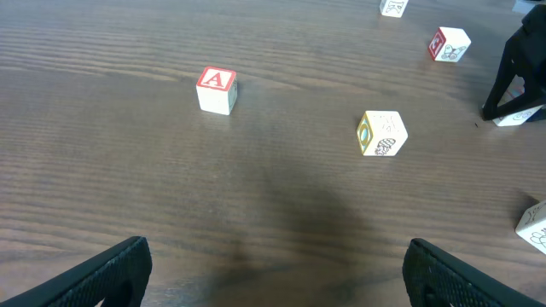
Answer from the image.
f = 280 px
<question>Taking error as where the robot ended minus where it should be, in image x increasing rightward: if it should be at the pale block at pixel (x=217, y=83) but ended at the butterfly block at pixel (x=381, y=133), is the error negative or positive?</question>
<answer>Positive.</answer>
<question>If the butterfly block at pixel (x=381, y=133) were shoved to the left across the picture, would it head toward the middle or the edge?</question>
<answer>The middle.</answer>
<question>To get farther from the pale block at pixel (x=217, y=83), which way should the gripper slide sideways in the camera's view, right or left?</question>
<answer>Right.</answer>
